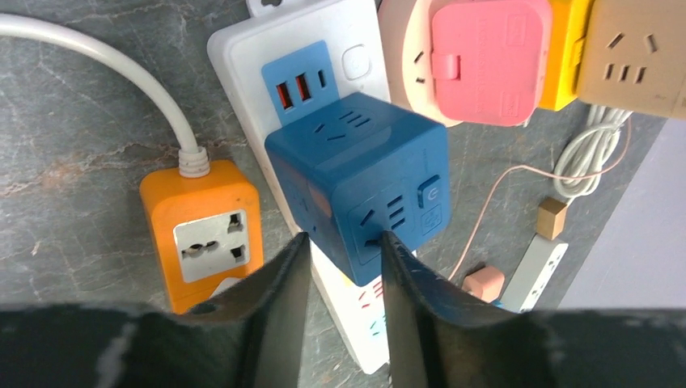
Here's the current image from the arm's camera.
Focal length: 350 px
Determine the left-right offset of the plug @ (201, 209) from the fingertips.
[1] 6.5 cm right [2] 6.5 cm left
2
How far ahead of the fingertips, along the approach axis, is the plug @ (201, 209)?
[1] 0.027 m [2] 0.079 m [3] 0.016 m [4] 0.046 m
3
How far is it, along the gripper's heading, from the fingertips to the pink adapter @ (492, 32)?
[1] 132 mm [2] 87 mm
2
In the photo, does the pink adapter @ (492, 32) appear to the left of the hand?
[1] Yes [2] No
2
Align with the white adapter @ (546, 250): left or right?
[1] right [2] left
1
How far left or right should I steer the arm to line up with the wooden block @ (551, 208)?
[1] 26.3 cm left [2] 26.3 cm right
2
